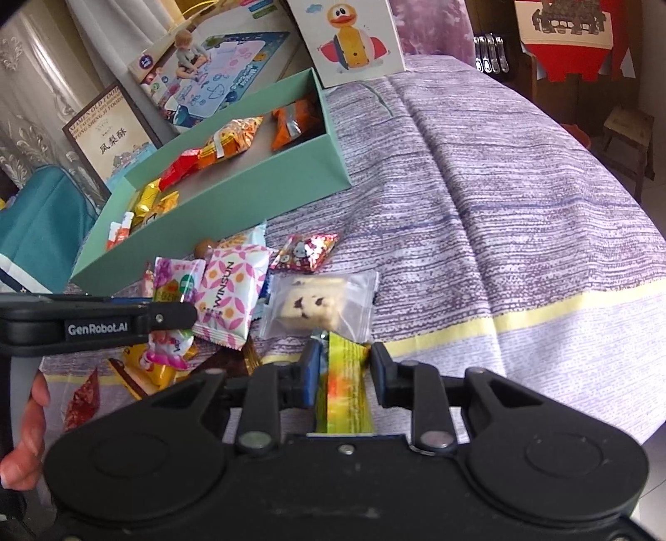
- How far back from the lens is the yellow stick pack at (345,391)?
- Roughly 12.0 cm.
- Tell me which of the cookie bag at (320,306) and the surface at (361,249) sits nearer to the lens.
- the cookie bag at (320,306)
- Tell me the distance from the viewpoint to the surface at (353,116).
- About 34.7 cm from the camera.
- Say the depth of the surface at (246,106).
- Its depth is about 39.4 cm.
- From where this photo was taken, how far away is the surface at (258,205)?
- Looks like 26.7 cm.
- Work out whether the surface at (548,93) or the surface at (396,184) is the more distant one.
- The surface at (548,93) is the more distant one.
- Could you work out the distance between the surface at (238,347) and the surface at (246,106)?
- Around 36.8 cm.
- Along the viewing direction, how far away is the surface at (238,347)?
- About 19.2 cm from the camera.
